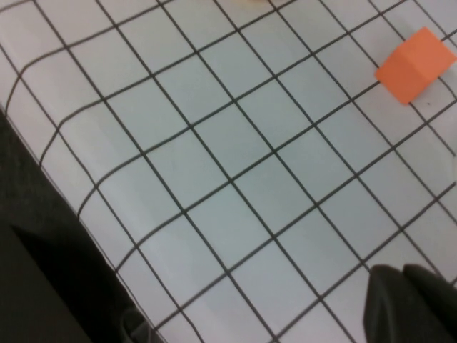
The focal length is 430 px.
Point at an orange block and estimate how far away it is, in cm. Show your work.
Pixel: (416, 63)
Edges: (398, 47), (430, 83)
Size in the image = sqrt((430 - 398)^2 + (83 - 47)^2) = 48 px
Actual size ≈ 3.5 cm
Distance from the camera = focal length * actual size / size in the image = 430 * 3.5 / 48 = 31.4 cm
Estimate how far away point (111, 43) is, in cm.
32.4
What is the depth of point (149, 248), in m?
0.279
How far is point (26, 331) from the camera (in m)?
0.704
